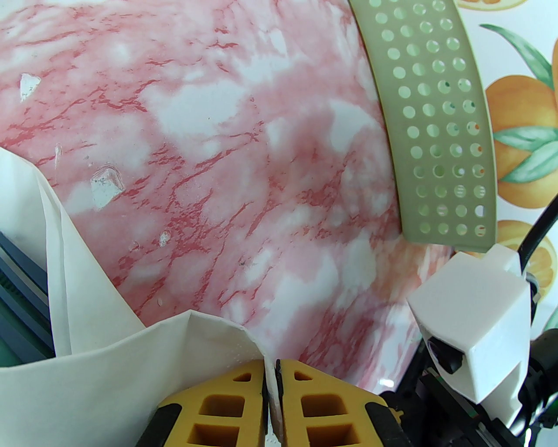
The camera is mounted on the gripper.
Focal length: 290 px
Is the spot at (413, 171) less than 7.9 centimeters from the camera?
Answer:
no
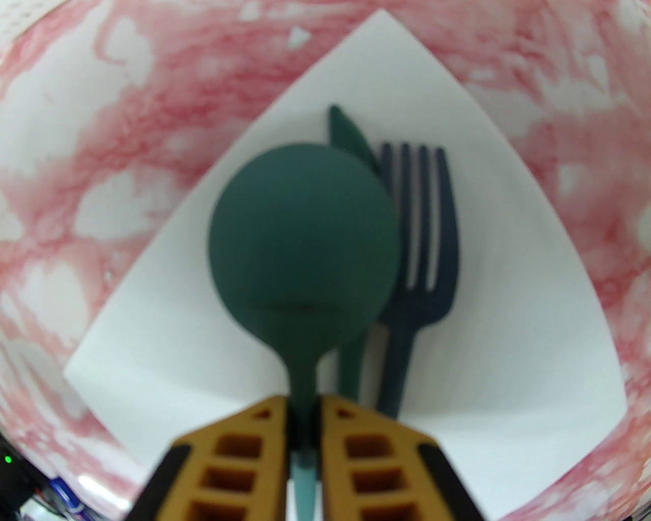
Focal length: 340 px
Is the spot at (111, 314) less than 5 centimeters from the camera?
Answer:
no
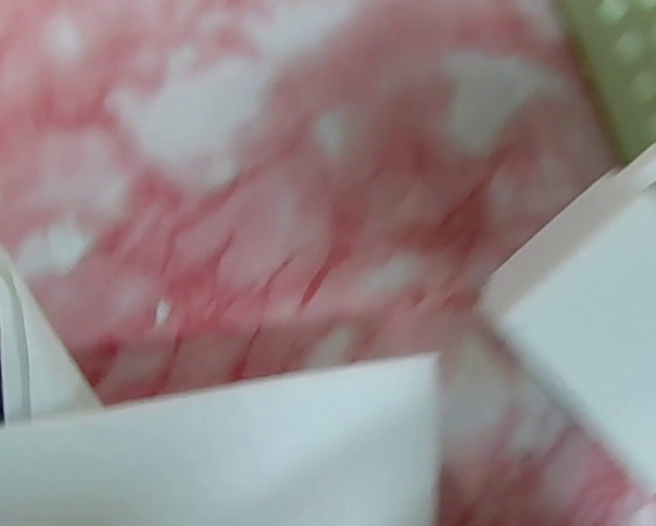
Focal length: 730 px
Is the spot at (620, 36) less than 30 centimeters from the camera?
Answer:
yes
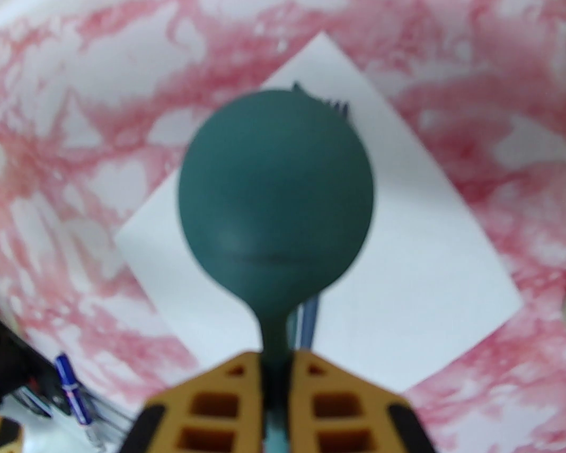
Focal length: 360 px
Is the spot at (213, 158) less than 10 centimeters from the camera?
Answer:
yes
